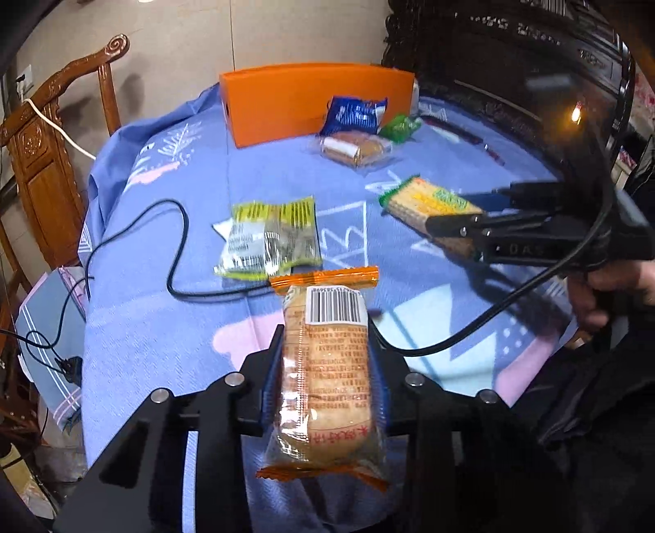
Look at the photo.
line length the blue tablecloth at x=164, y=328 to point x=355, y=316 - 5.5 inches.
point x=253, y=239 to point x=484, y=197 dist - 7.9 inches.
